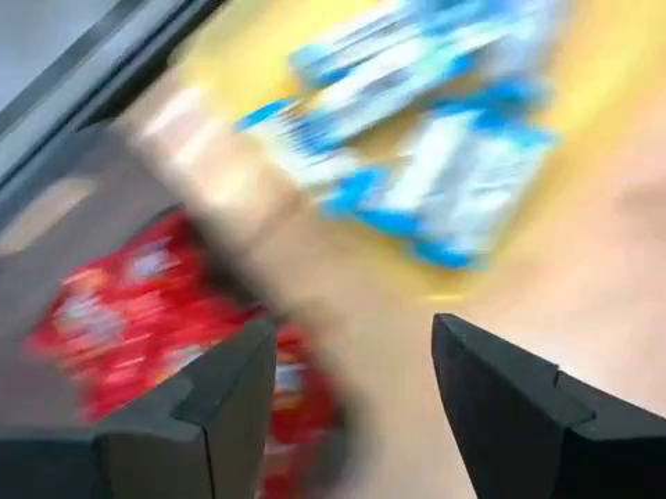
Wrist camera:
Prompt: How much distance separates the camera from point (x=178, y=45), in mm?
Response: 297 mm

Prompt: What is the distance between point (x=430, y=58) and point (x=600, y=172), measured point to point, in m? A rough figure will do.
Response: 0.11 m

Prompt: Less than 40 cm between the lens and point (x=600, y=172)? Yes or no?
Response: yes

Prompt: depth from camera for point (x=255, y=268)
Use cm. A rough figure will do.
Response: 26 cm

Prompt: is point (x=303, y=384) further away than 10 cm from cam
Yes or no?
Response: yes

